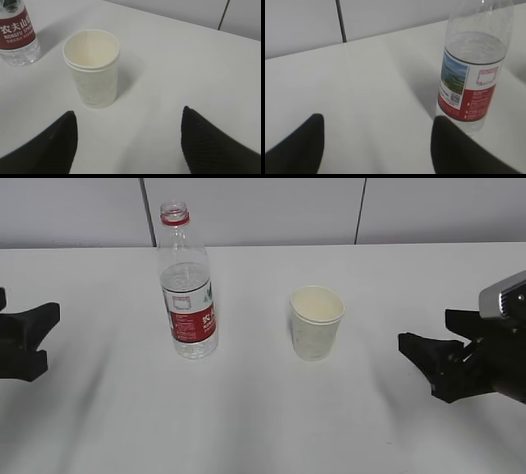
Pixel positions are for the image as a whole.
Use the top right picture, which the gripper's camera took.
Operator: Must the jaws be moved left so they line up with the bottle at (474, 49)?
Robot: No
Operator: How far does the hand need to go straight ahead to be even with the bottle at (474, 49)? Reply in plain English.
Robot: Along where the gripper points, the separation between its tips and the bottle at (474, 49) is 4.5 inches.
